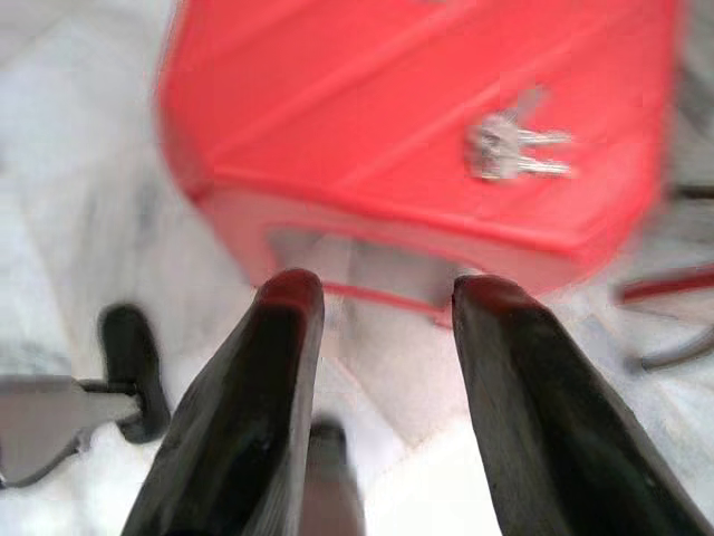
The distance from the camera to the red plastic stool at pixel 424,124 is 22.2 centimetres.
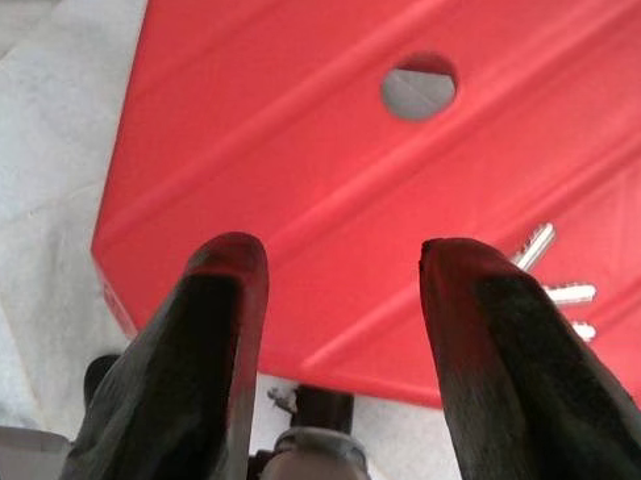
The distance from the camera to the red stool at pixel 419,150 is 21.8 centimetres.
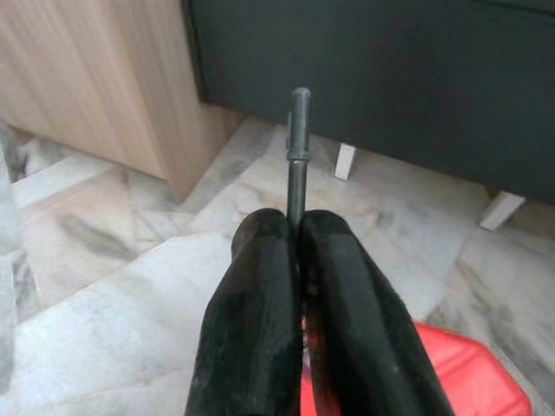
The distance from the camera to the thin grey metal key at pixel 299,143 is 9.6 centimetres.
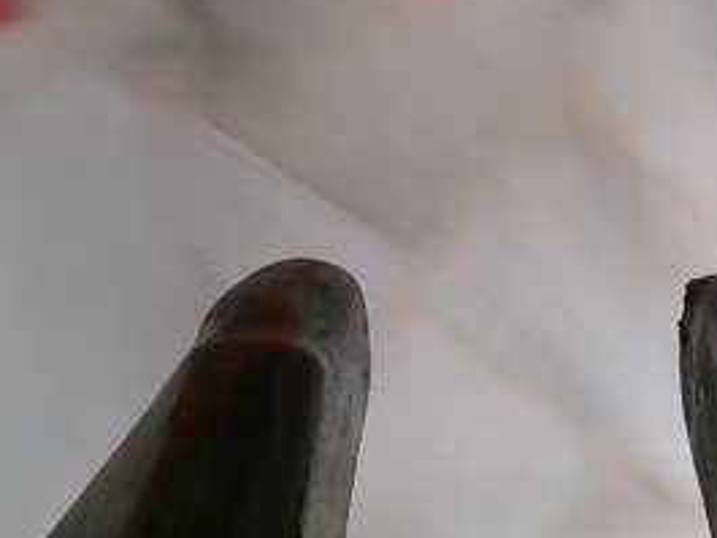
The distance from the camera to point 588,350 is 63.0 centimetres.
